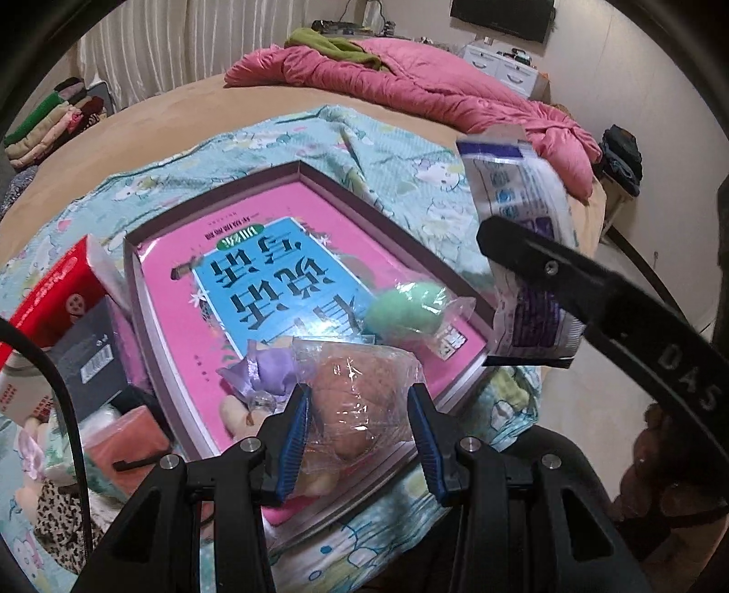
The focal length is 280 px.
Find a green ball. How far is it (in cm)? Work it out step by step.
Position in the image: (413, 307)
Opposite edges: (367, 312), (445, 307)
Span in pixels = √((445 - 367)² + (312 - 307)²) = 78 px
Real span ≈ 5.3 cm
Distance from the camera = focal length · real span / span in pixels = 280 · 5.3 / 78 = 19.0 cm
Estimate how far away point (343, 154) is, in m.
0.350
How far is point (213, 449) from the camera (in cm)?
14.4
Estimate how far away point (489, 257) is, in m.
0.103
